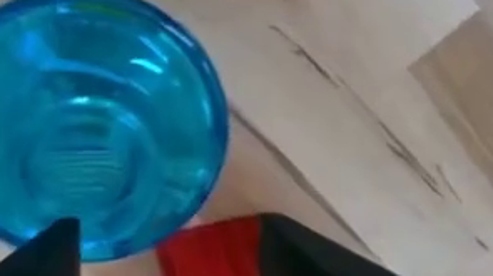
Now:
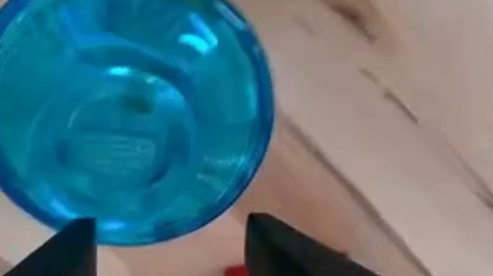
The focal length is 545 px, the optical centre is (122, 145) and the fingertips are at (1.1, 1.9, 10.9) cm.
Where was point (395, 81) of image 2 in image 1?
[304, 36]
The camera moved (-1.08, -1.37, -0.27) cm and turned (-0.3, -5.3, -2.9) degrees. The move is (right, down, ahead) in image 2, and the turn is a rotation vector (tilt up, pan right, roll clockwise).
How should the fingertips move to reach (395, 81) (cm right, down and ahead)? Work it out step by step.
Same point in image 1: (304, 36)
Lens distortion: small
Corrected for the turn = (304, 36) rotated by (0.3, 5.3, 2.9) degrees = (368, 40)
Disparity in y = 40 − 81 = -41 px
Pixels from centre = 40 − 145 = -105 px
Depth = (focal length × move down − pixels from centre × move ahead) / disparity = (545 × (-1.37) − (-105) × (-0.27)) / (-41) = (-746.65 − 28.35) / (-41) = -775 / (-41) = 18.9 cm
Right of the camera = (x − centre x) × depth / focal length = (395 − 122) × 18.9 / 545 = 9.5 cm
Down from the camera = (y − centre y) × depth / focal length = (81 − 145) × 18.9 / 545 = -2.2 cm
Offset = (right, down, depth) − fingertips = (9.5, -2.2, 18.9) − (1.1, 1.9, 10.9) = (8.4, -4.1, 8.0) cm
Would closing now pinch that exact spot? no
